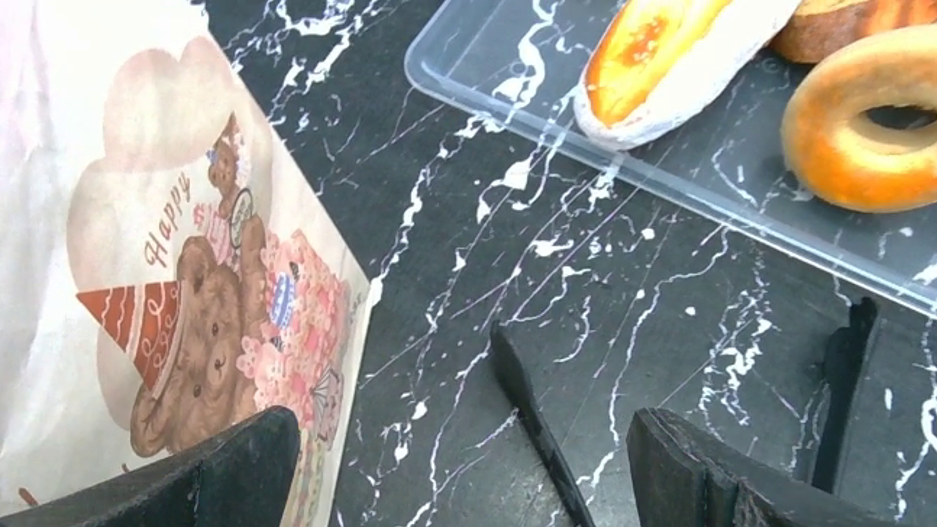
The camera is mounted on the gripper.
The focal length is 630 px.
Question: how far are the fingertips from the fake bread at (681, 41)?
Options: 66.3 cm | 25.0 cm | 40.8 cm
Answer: 25.0 cm

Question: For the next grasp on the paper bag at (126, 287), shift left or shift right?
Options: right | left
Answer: left

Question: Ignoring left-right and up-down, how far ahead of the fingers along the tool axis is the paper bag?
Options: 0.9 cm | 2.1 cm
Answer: 2.1 cm

